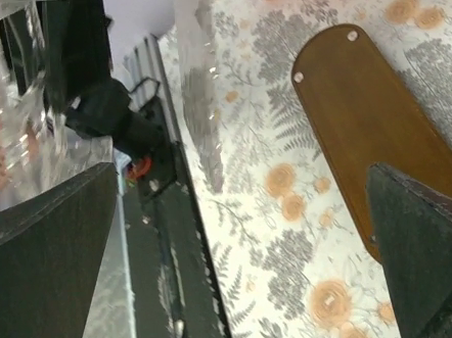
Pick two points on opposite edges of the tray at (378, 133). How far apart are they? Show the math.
Physical size ≈ 9.9 cm
Edge pixels: (327, 158), (422, 110)
Apparent size = √((422 − 327)² + (158 − 110)²) = 106 px
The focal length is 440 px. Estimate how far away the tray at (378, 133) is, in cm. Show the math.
Distance from the camera = focal length × physical size / apparent size = 440 × 9.9 / 106 = 41.1 cm
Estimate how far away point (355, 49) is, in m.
0.48
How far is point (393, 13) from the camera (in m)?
0.51
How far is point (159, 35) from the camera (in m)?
0.92
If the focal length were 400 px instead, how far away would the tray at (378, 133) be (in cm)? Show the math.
Distance from the camera = focal length × physical size / apparent size = 400 × 9.9 / 106 = 37.4 cm
